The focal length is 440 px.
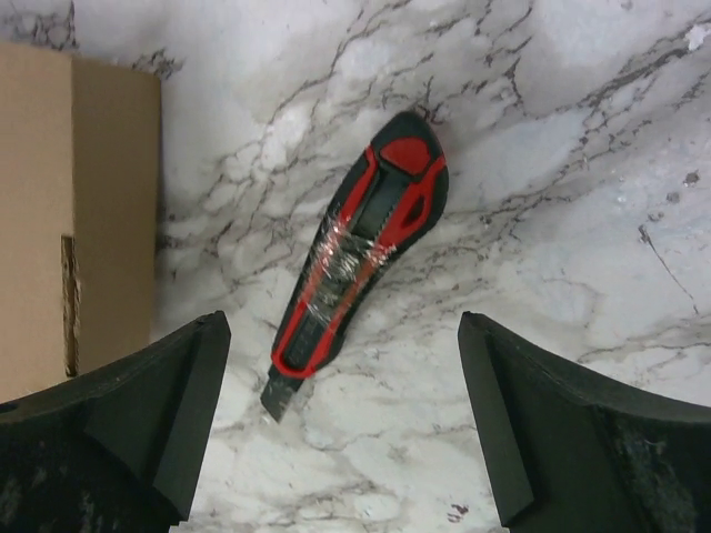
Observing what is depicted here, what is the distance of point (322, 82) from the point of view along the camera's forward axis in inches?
6.78

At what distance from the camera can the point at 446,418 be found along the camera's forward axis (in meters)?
0.234

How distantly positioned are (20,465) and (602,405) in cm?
8.8

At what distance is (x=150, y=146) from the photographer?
0.198 m

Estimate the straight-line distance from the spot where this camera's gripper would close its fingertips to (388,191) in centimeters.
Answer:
5.5

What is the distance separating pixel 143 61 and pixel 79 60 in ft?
0.183

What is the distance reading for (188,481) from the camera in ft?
0.382

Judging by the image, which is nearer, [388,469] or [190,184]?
[190,184]

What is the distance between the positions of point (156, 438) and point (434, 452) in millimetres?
187

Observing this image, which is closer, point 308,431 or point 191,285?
point 191,285

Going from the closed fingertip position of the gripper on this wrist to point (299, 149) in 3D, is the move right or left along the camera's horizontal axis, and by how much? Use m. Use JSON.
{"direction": "left", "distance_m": 0.020}

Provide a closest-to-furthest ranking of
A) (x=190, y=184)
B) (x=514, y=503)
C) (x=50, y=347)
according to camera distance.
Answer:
(x=514, y=503)
(x=50, y=347)
(x=190, y=184)

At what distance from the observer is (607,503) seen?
6.5 centimetres

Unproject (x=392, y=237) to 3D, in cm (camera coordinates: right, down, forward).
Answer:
(1.3, -1.3, 17.4)

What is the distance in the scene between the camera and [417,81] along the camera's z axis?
0.161 m

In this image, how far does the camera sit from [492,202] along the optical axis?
17.3 centimetres

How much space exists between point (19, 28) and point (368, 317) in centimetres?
21.7

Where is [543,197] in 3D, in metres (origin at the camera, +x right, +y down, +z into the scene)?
(0.071, -0.028, 0.166)

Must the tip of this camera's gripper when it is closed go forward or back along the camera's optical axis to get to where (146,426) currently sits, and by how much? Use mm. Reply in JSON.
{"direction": "back", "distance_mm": 55}

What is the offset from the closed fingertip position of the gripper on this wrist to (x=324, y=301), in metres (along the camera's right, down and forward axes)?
(-0.010, -0.005, 0.050)

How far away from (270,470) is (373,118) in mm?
255

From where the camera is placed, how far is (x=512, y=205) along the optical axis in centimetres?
17.1

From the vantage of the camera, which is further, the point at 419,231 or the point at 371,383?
the point at 371,383

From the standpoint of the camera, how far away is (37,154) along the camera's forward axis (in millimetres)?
148

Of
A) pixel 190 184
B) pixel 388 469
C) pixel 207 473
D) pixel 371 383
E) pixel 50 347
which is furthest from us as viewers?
pixel 207 473

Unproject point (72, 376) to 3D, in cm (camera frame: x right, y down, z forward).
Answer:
(-11.6, 4.4, 17.5)

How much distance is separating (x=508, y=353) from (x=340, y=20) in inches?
5.21
